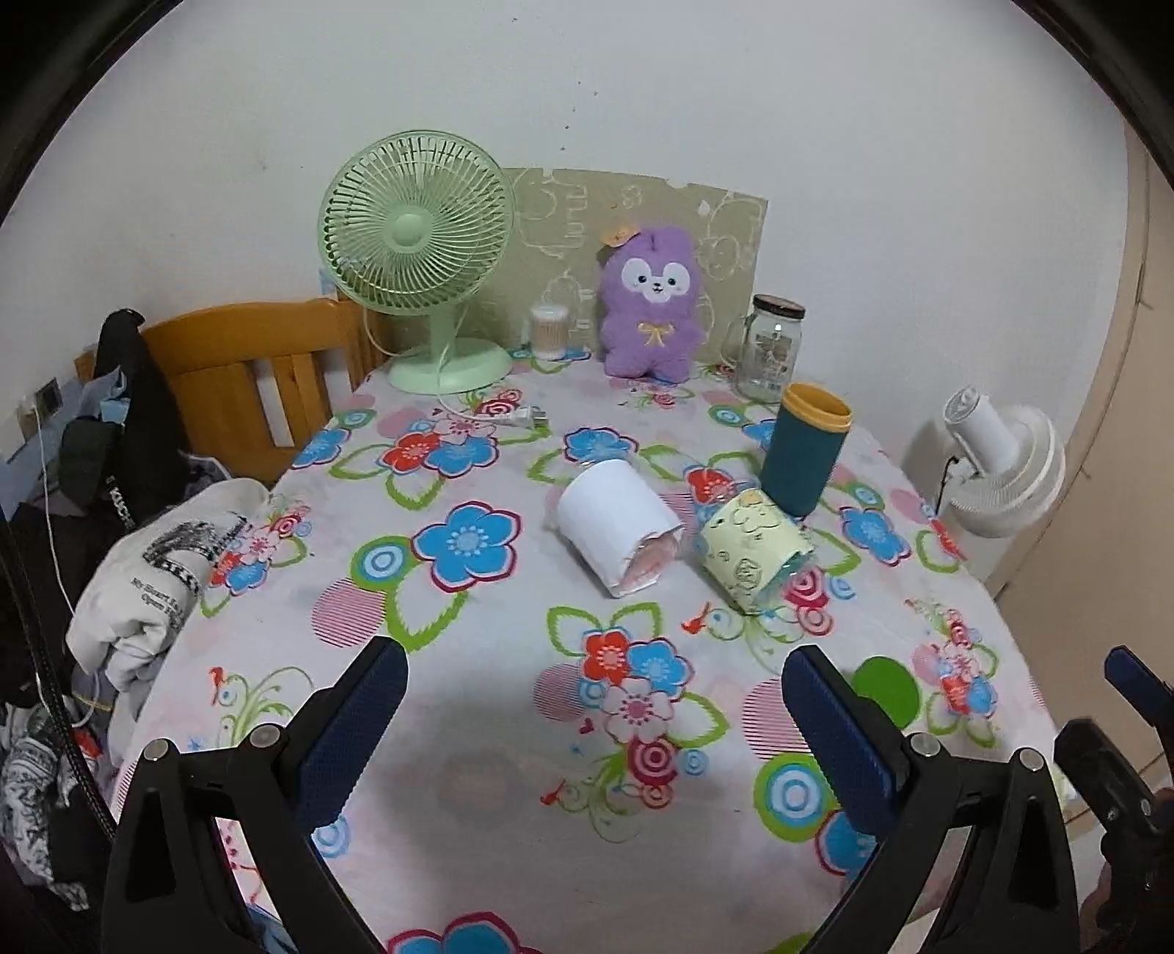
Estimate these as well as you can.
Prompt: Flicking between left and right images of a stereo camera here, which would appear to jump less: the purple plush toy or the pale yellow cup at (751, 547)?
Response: the purple plush toy

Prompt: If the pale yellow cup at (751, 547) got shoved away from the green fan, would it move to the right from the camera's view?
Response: yes

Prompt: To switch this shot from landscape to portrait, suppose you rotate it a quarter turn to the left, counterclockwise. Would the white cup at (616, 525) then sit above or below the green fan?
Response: above

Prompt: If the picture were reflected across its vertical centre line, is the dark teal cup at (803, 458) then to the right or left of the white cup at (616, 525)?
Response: left

